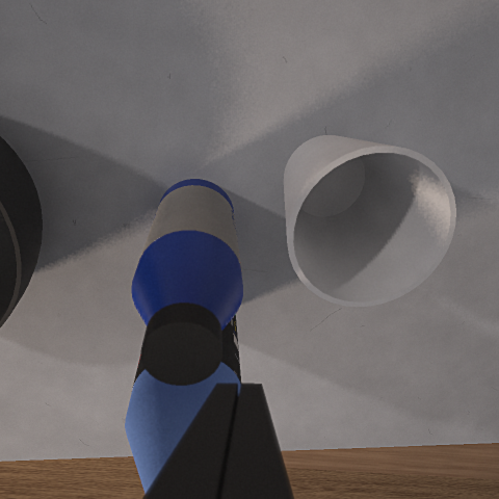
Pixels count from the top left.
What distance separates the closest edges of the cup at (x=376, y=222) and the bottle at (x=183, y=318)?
2.5 cm
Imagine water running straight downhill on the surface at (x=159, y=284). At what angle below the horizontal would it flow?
66 deg
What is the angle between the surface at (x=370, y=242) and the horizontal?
82 deg
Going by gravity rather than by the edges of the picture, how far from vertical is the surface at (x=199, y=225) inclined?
0 deg
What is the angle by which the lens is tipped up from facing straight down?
26 deg
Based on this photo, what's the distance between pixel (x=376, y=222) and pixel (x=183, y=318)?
15.6 cm
